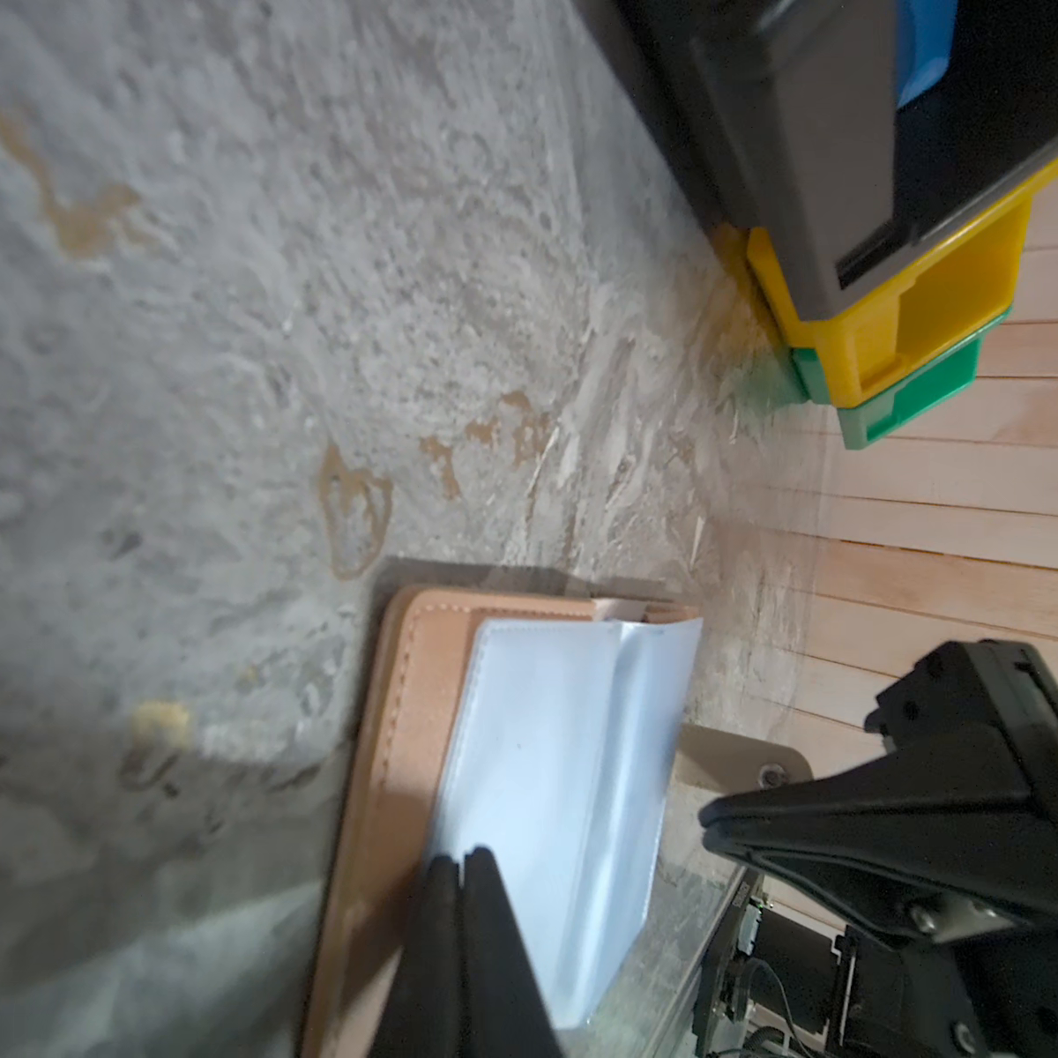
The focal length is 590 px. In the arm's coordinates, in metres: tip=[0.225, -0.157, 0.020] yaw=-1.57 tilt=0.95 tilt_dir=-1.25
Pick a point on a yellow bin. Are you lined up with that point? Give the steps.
Yellow bin: pixel (945, 295)
Where the gripper would land if lowered vertically: (404, 860)
Gap right in the image ≈ 0.269 m
Gap up in the image ≈ 0.114 m
Image right, in the arm's axes = (cos(yaw), sin(yaw)) = (cos(-1.57), sin(-1.57)) = (0.001, -1.000)
Image up, in the arm's axes = (-sin(yaw), cos(yaw)) = (1.000, 0.001)
Move = gap right × image right + gap up × image up = 0.269 × (0.001, -1.000) + 0.114 × (1.000, 0.001) = (0.114, -0.269) m
Goal = tip + move = (0.225, -0.157) + (0.114, -0.269) = (0.339, -0.426) m
Distance to move = √(0.114² + (-0.269)²) = 0.292 m
Lined up (within 0.02 m)? 0.292 ≥ 0.02, so no
